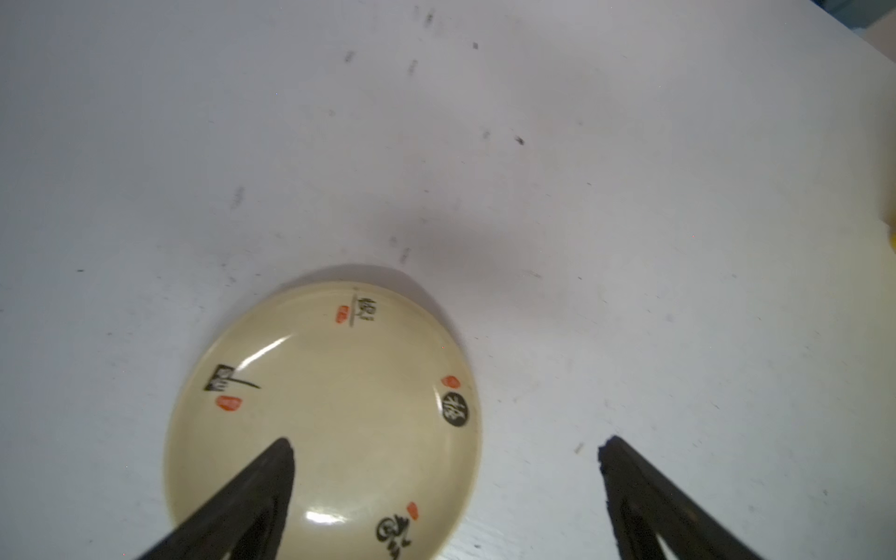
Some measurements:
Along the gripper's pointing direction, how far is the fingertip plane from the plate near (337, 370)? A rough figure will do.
7 centimetres

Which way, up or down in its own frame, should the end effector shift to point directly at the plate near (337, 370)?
down

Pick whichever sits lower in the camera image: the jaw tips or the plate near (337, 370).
the jaw tips

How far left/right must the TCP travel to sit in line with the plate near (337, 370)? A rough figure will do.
left: 6 centimetres

